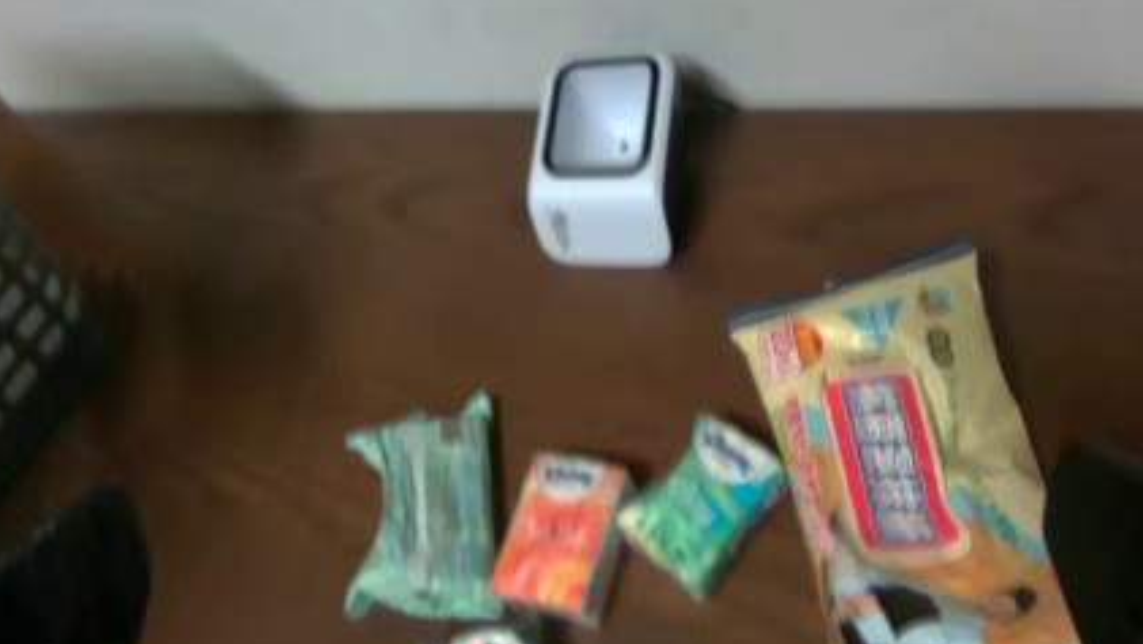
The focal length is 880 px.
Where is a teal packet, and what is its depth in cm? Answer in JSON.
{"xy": [422, 577], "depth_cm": 43.4}
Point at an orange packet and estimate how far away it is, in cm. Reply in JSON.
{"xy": [560, 544], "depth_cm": 42.5}
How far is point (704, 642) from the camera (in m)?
0.41
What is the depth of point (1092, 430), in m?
0.41
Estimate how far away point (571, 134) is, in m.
0.56
